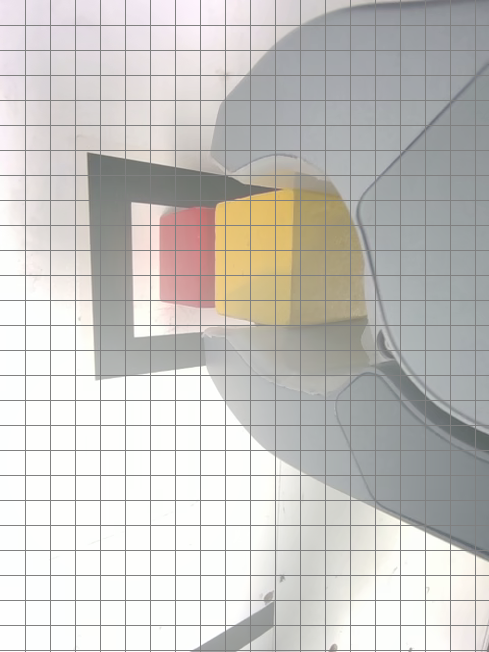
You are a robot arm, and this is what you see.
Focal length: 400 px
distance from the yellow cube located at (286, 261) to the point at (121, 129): 11 cm
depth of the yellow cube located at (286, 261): 11 cm
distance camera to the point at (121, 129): 17 cm
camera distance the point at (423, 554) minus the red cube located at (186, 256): 21 cm
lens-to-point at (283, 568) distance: 27 cm
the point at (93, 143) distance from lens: 17 cm
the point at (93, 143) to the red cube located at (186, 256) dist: 6 cm
